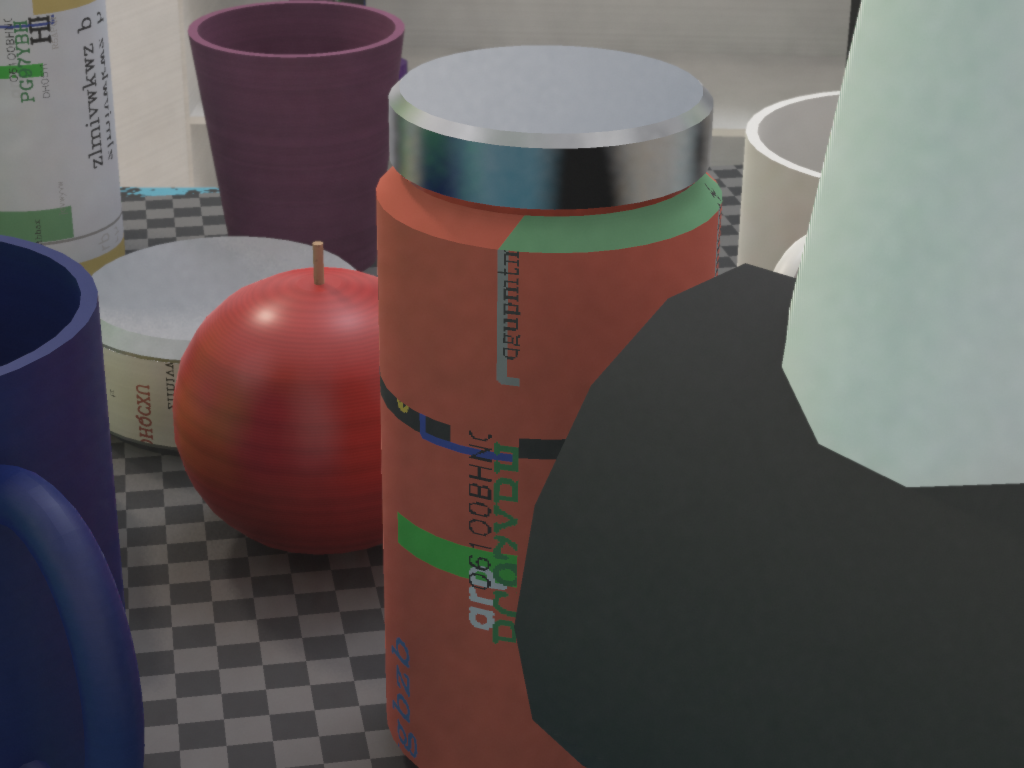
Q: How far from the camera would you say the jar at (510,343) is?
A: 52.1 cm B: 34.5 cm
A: B
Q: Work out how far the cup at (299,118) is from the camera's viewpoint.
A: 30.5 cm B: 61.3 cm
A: B
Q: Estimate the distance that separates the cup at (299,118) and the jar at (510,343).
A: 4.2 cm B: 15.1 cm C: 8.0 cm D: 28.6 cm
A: D
